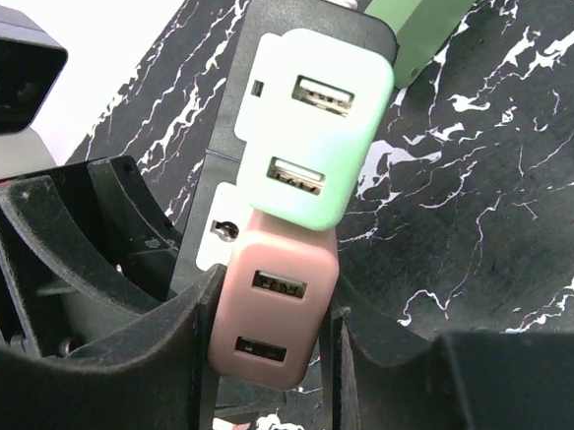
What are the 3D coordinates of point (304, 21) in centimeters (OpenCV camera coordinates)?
(0.5, -5.6, 12.3)

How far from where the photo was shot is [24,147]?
173mm

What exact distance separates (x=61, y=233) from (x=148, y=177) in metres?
0.27

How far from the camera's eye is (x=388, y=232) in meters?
0.27

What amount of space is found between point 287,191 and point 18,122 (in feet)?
0.43

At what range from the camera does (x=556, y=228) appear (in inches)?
8.46

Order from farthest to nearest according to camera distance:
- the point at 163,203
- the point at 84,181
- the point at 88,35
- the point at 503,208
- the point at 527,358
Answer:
the point at 88,35, the point at 163,203, the point at 503,208, the point at 84,181, the point at 527,358

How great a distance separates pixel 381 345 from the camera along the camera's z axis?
7.6 centimetres

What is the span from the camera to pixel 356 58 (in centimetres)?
8.4

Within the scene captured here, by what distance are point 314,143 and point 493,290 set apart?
0.18 metres

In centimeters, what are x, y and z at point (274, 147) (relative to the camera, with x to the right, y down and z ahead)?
(-0.3, -1.4, 9.1)

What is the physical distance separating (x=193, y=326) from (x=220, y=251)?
5.4 centimetres

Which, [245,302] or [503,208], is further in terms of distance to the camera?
[503,208]

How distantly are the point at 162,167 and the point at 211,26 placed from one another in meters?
0.13

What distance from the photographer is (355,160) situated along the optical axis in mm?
90

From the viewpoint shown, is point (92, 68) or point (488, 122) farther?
point (92, 68)

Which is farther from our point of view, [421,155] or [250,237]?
[421,155]

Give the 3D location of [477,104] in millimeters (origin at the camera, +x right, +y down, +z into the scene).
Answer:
(110, -64, 244)

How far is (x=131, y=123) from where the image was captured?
0.42m

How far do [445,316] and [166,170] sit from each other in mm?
266

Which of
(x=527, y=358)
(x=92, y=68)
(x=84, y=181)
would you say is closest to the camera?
(x=527, y=358)

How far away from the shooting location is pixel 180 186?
1.229 ft

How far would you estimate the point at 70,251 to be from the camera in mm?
144
